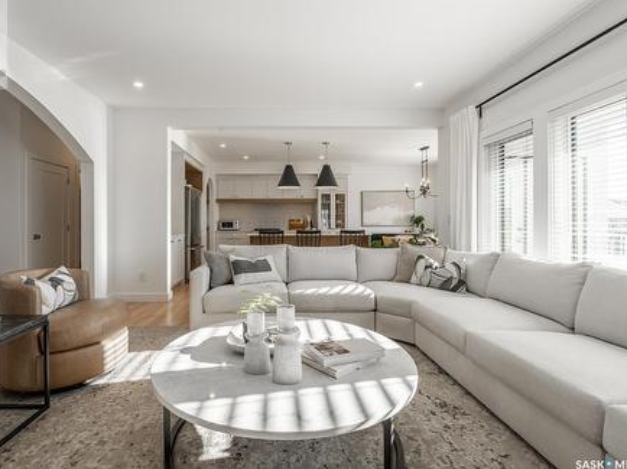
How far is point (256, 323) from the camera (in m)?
1.781
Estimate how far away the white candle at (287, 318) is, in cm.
191.7
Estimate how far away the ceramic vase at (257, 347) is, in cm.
161.6
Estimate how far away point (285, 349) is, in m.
1.508
